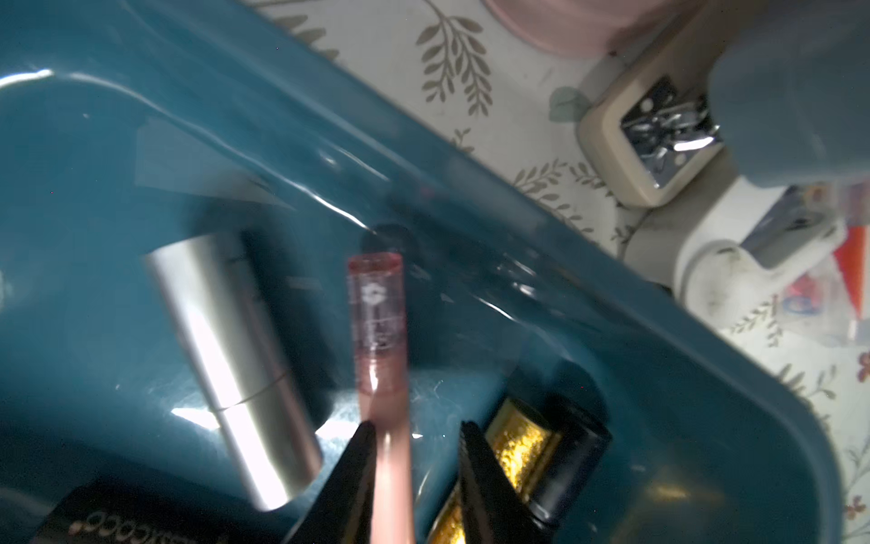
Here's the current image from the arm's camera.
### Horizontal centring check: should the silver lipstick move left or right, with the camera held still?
Right

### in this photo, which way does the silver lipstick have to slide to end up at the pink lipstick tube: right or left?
Right

